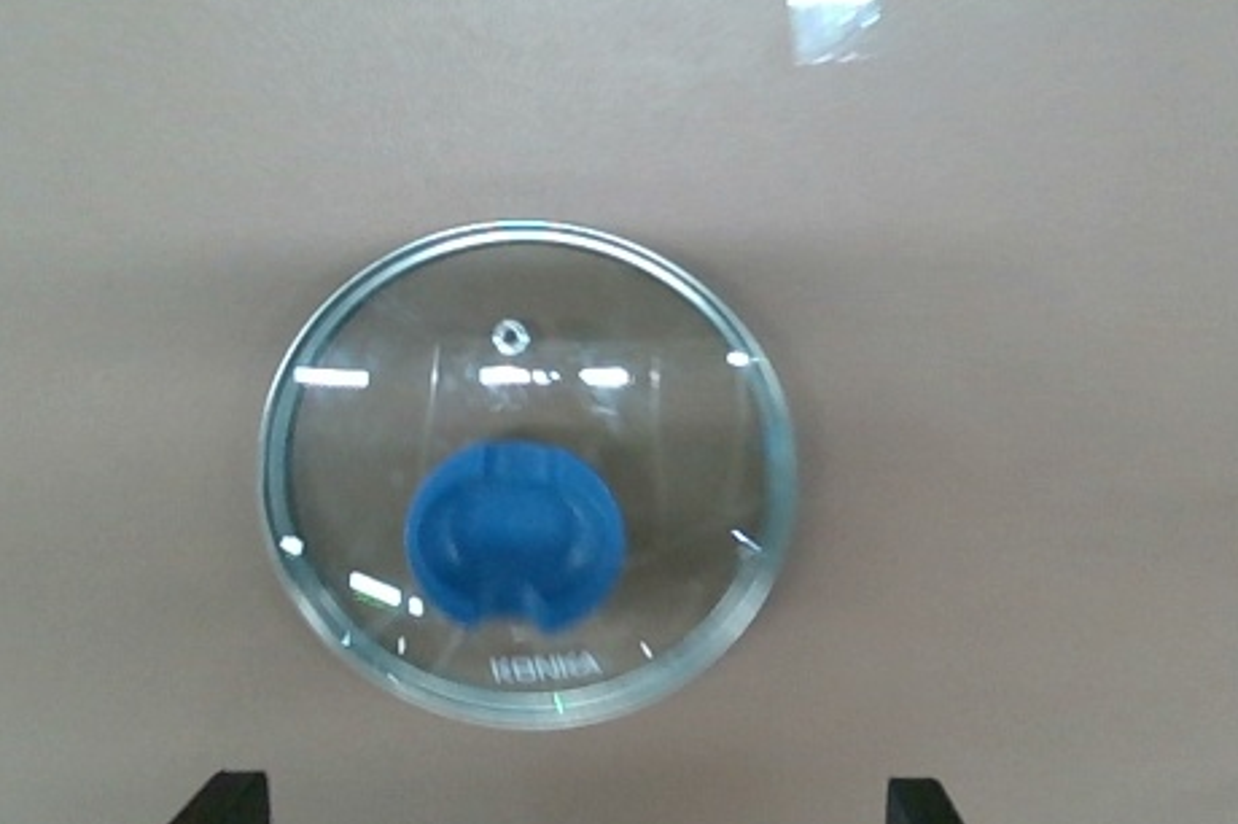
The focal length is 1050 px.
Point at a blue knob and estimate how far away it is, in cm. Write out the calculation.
Position in the image: (512, 523)
Opposite edges: (407, 528), (625, 542)
Size in pixels = √((625 - 407)² + (542 - 528)²) = 218 px
Physical size ≈ 6.1 cm
Distance from the camera = focal length × physical size / size in pixels = 1050 × 6.1 / 218 = 29.4 cm
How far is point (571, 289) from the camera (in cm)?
32.6
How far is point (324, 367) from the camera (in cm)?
32.9
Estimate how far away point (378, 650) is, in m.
0.35
